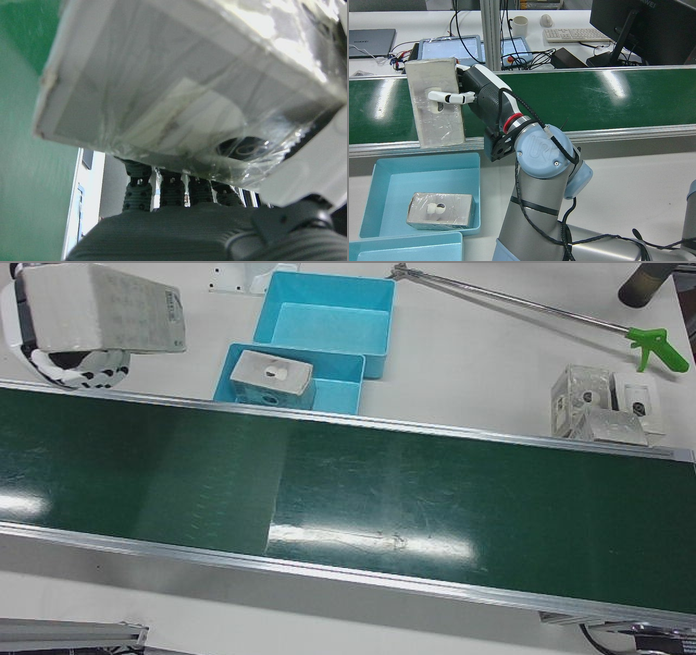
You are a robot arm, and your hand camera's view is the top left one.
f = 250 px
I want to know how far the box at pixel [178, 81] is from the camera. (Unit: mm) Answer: The box at pixel [178, 81] is at a depth of 82 millimeters.
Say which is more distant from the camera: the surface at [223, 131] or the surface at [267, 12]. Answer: Of the surface at [223, 131] and the surface at [267, 12], the more remote from the camera is the surface at [223, 131].
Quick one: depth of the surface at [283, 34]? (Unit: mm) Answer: The distance from the camera to the surface at [283, 34] comes out to 80 millimeters.
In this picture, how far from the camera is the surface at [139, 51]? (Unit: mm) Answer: Judging by eye, the surface at [139, 51] is 74 millimeters from the camera.
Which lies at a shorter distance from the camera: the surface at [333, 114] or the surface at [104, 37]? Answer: Of the surface at [333, 114] and the surface at [104, 37], the lower depth value goes to the surface at [104, 37].
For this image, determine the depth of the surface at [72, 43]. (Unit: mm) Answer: The picture puts the surface at [72, 43] at a depth of 72 millimeters.
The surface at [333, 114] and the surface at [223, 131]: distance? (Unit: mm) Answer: The 3D distance between the surface at [333, 114] and the surface at [223, 131] comes to 41 millimeters.
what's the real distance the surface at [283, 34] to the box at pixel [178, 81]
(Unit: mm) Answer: The direct distance between the surface at [283, 34] and the box at pixel [178, 81] works out to 36 millimeters.
